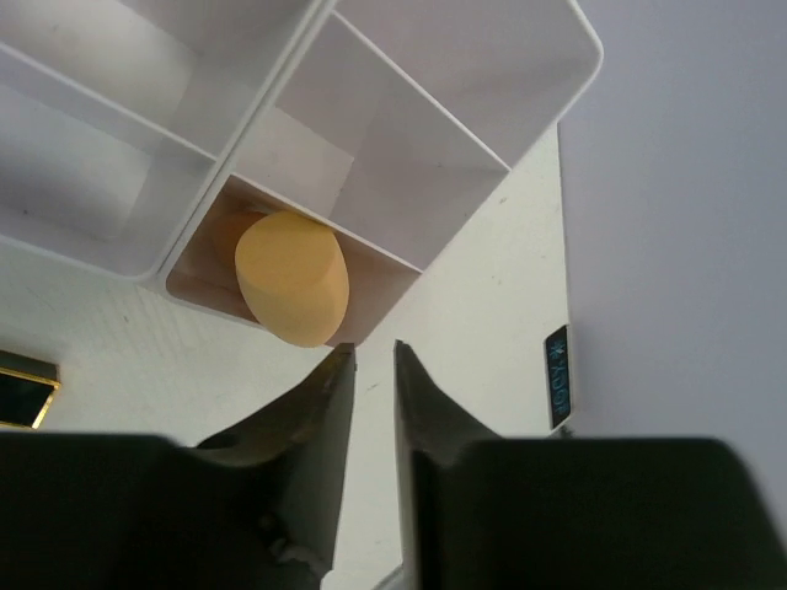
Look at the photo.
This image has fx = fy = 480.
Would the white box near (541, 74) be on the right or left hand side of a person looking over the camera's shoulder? right
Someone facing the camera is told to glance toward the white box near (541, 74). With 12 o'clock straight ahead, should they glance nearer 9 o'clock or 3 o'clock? 9 o'clock
